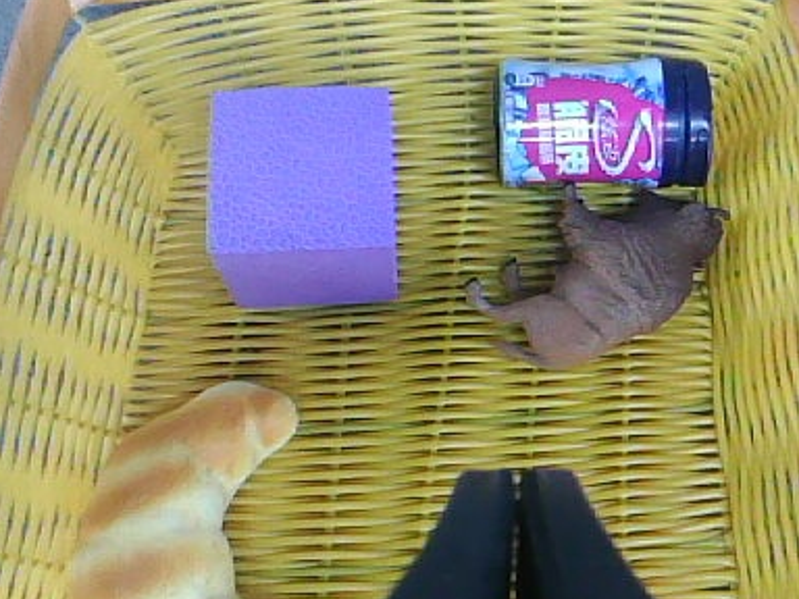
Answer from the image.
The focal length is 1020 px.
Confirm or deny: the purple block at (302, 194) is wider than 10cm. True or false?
False
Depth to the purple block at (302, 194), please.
~34.0cm
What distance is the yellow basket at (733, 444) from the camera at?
~36.1cm
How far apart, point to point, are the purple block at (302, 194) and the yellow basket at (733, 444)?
~17.2cm
